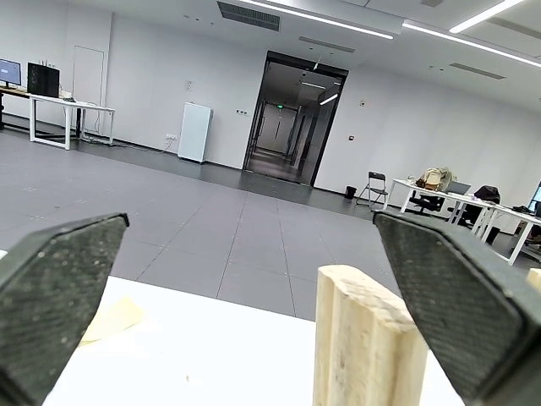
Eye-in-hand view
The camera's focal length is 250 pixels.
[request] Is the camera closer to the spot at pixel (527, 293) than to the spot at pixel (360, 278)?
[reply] Yes.
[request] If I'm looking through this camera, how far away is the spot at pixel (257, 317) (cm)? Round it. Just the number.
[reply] 40
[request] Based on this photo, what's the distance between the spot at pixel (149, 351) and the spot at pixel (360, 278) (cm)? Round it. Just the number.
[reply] 30
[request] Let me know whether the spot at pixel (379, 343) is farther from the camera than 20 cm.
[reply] No.
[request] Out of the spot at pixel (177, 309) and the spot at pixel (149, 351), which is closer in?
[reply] spot at pixel (149, 351)
